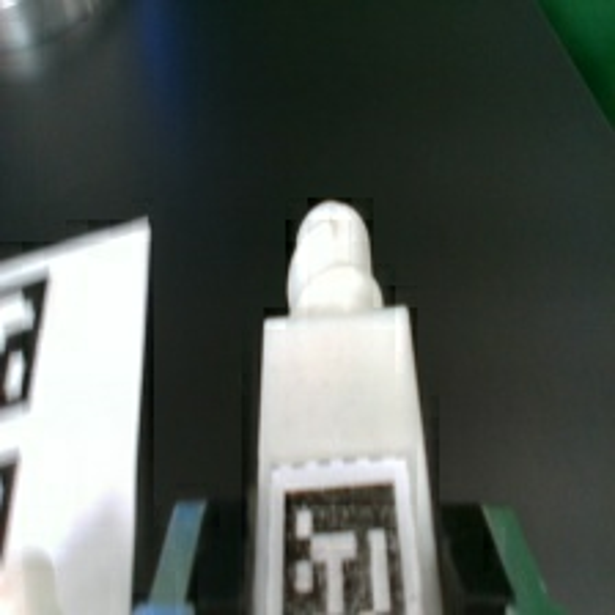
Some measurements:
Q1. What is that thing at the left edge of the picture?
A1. It is a flat white panel with black-and-white square markers on it.

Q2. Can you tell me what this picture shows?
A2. A white part with a rounded tip and a square marker sits between the gripper's fingers over a black surface, with a white marked panel to the left.

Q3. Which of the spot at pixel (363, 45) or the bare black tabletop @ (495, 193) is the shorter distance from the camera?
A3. That would be the bare black tabletop @ (495, 193).

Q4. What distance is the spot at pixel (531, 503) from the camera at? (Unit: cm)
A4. I'd say 15.4 centimeters.

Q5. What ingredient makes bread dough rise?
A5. Yeast, usually

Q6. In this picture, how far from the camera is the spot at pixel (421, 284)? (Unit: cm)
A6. The camera is 19.6 centimeters from the spot at pixel (421, 284).

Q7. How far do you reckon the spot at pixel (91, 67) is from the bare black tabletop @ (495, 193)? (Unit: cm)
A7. Around 24.7 centimeters, point to point.

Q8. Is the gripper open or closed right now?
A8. It is partly open, with a white piece between its fingers.

